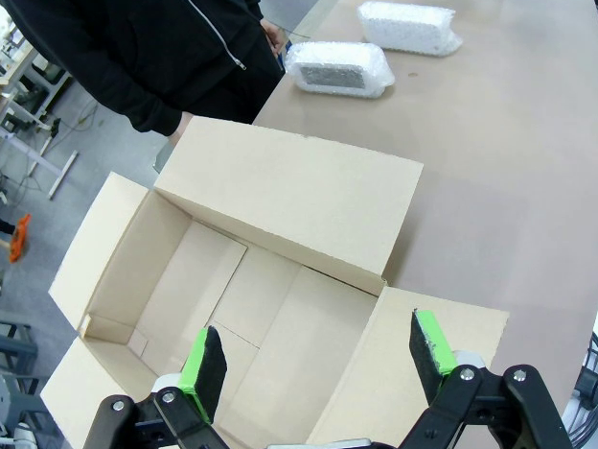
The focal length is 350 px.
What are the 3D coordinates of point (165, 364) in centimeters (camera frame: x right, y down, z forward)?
(-20.1, 20.9, 46.6)

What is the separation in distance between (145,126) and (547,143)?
0.76 meters

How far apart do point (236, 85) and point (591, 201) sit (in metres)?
0.76

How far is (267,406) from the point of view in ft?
1.28

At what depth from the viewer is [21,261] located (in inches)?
90.90

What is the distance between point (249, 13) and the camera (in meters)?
0.72

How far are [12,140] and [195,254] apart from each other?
2803 millimetres

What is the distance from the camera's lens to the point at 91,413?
0.34 meters

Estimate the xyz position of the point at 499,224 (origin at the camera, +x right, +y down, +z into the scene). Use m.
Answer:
(0.251, 0.000, 0.384)

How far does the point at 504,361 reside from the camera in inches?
12.72

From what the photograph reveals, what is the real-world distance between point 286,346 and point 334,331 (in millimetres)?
66

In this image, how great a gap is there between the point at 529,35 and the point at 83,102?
3755 mm

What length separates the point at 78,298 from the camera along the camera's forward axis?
44.3 centimetres

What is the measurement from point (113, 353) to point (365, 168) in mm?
437

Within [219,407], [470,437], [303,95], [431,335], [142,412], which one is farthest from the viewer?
[303,95]

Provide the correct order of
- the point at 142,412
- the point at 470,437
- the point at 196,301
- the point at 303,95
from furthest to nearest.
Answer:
the point at 303,95
the point at 196,301
the point at 470,437
the point at 142,412

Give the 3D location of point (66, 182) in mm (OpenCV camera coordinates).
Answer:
(-1949, -356, 2443)

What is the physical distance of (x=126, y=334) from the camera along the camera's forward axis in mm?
500

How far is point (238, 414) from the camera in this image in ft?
1.31

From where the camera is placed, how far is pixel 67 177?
8.115 ft

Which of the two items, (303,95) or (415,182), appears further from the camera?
(303,95)

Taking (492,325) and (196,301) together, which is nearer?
(492,325)

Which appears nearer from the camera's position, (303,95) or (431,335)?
(431,335)
